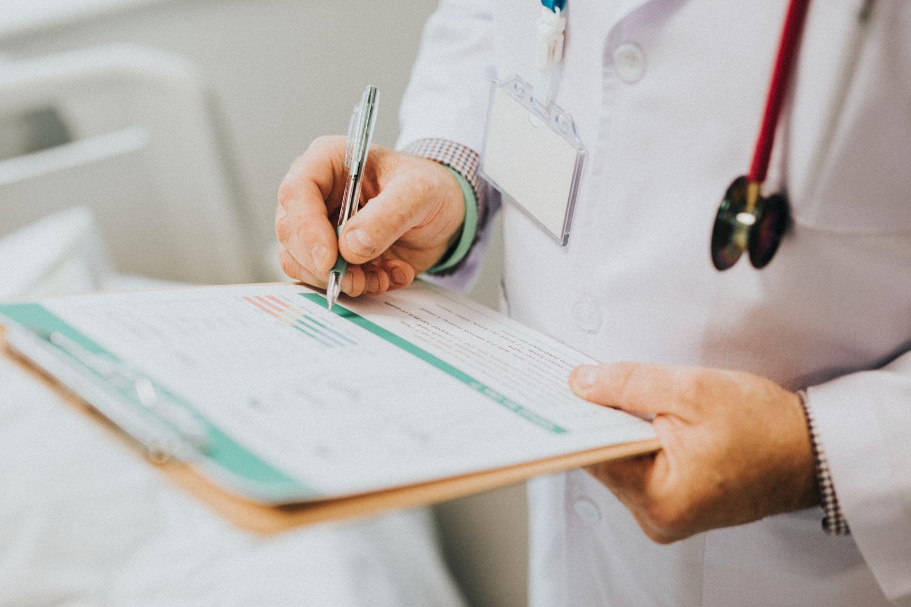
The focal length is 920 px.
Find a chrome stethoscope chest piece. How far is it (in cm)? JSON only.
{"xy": [748, 225], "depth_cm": 44.6}
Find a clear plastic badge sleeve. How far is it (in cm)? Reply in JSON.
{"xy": [532, 156], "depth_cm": 56.5}
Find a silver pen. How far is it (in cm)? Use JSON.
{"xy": [353, 177], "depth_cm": 54.3}
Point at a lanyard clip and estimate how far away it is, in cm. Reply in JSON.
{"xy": [549, 37], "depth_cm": 51.9}
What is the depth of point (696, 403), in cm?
45.0
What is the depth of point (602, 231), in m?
0.531
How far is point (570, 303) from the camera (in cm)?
56.3
